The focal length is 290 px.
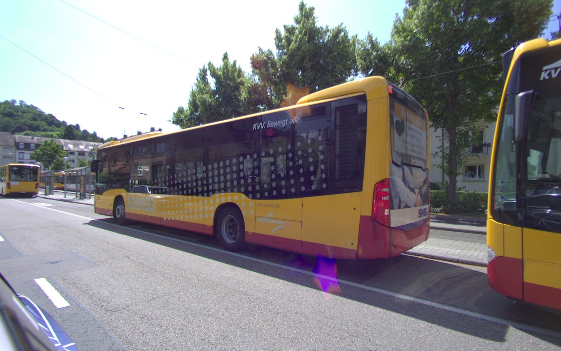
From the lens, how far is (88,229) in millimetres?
9599

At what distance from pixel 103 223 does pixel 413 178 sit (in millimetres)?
10720

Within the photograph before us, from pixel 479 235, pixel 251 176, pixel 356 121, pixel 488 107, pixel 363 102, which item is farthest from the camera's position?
pixel 488 107

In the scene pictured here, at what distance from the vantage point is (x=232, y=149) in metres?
7.48

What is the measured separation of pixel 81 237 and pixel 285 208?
20.4 ft

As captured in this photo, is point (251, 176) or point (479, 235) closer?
point (251, 176)

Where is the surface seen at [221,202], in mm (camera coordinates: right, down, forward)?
(-1177, 594, 6275)

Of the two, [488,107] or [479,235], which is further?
[488,107]

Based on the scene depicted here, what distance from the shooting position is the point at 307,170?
18.2ft

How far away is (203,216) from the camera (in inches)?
264

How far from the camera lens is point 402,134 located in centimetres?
450

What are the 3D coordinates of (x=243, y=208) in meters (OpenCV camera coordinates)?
(-0.64, 0.65, 5.83)

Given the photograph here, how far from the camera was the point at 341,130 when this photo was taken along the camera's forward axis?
461 centimetres

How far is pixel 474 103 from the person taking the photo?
1517 centimetres

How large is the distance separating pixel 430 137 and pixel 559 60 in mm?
3167

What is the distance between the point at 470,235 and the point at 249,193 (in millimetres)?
7456

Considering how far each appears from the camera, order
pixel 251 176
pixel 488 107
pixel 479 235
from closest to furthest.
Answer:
pixel 251 176 < pixel 479 235 < pixel 488 107

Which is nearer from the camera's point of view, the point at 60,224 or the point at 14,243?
the point at 14,243

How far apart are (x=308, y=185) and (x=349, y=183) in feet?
4.81

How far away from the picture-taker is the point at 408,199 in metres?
4.54

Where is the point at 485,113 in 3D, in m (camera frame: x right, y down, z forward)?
(11.83, -3.37, 16.51)

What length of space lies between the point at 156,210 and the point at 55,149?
287 ft

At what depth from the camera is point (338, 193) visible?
15.0ft
